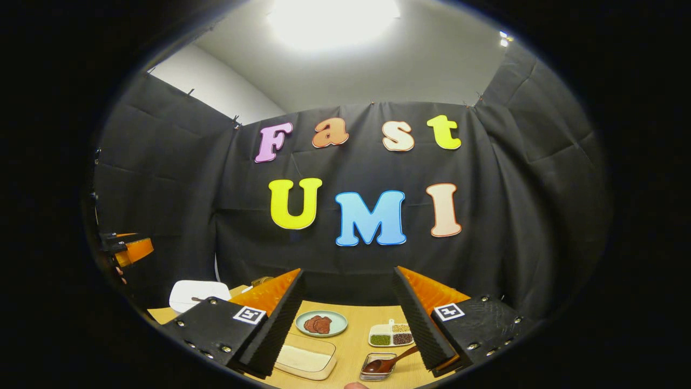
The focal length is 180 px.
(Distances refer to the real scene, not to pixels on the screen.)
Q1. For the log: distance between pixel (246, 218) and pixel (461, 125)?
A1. 1544 mm or so.

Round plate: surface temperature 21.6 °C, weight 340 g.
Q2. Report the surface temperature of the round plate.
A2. The round plate's surface temperature is 21.6 °C.

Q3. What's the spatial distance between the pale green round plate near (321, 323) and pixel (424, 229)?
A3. That's roughly 659 mm.

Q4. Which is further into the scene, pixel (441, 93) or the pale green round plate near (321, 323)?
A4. The more distant is pixel (441, 93).

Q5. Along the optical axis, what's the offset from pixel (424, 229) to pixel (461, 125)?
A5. Around 122 mm deeper.

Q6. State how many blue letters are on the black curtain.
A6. There is one blue letter on the curtain.

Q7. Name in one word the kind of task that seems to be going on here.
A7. Cooking

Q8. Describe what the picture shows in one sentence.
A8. A fisheye view shows a two-jawed gripper over a wooden table with dishes of food, in front of a black curtain decorated with colourful letters.

